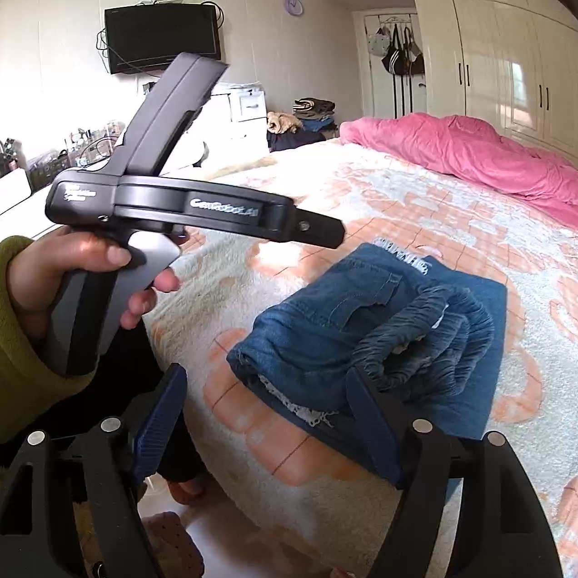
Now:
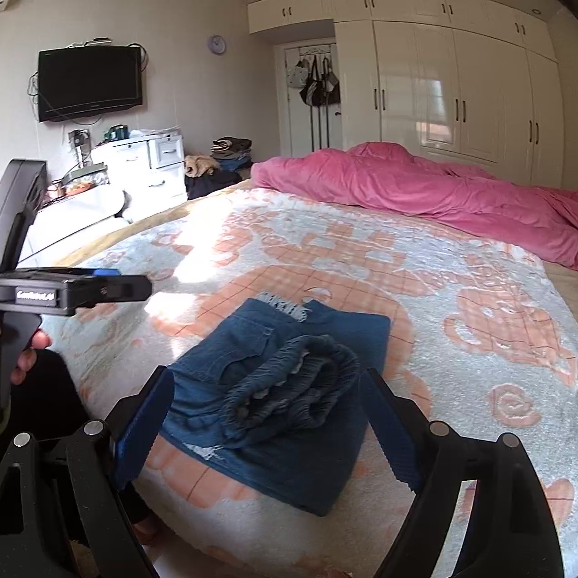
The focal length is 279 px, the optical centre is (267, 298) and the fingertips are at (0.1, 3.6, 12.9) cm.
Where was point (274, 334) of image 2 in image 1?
[402, 282]
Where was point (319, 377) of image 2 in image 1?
[456, 337]
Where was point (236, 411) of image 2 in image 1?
[378, 366]
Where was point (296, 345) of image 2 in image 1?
[441, 294]
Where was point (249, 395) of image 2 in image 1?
[394, 346]
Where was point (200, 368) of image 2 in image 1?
[320, 310]
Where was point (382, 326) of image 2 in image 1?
[501, 295]
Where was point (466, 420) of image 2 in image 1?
[571, 411]
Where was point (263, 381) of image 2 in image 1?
[408, 331]
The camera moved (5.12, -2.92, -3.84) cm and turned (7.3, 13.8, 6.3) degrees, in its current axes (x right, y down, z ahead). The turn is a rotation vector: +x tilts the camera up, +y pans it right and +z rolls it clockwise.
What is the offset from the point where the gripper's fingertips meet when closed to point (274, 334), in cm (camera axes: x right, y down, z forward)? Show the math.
In image 1: (402, 282)
Lens distortion: too large to triangulate
Estimated depth ≈ 27.3 cm
Right of the camera = (x − centre x) × depth ÷ focal length = (274 − 267) × 27.3 ÷ 279 = 0.7 cm
Down from the camera = (y − centre y) × depth ÷ focal length = (334 − 298) × 27.3 ÷ 279 = 3.5 cm
Offset = (right, down, depth) − fingertips = (0.7, 3.5, 27.3) − (0.1, 3.6, 12.9) = (0.6, -0.1, 14.4) cm
Would closing now pinch that exact spot? no
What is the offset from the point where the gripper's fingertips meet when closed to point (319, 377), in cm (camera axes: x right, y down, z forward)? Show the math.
In image 1: (456, 337)
Lens distortion: too large to triangulate
Estimated depth ≈ 22.8 cm
Right of the camera ≈ 4.5 cm
Down from the camera ≈ 6.7 cm
Offset = (right, down, depth) − fingertips = (4.5, 6.7, 22.8) − (0.1, 3.6, 12.9) = (4.4, 3.1, 9.9) cm
Would closing now pinch that exact spot? no
